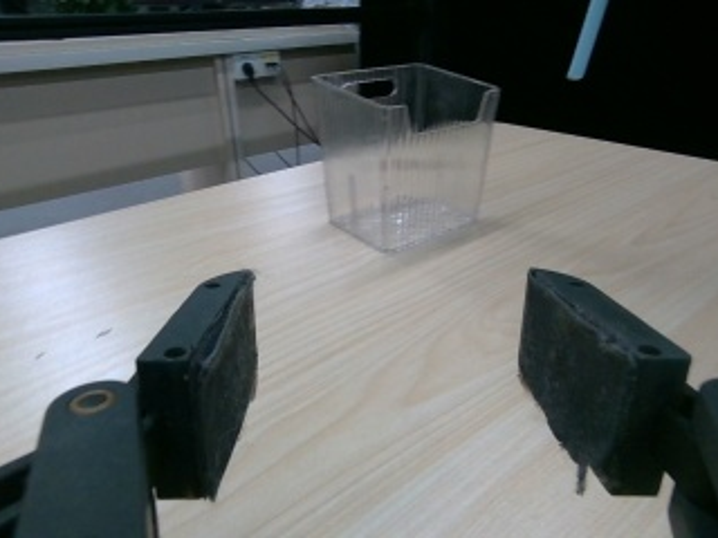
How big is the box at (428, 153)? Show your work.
Actual size ≈ 12.3 cm
Endpoints: (325, 166), (487, 147)
Size in pixels = √((487 − 325)² + (166 − 147)²) = 163 px
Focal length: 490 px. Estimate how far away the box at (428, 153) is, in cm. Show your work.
Depth = focal length × actual size / size in pixels = 490 × 12.3 / 163 = 37.0 cm
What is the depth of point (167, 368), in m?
0.07
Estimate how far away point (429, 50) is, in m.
1.33
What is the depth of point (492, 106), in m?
0.35
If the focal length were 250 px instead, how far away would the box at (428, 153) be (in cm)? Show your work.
Depth = focal length × actual size / size in pixels = 250 × 12.3 / 163 = 18.9 cm
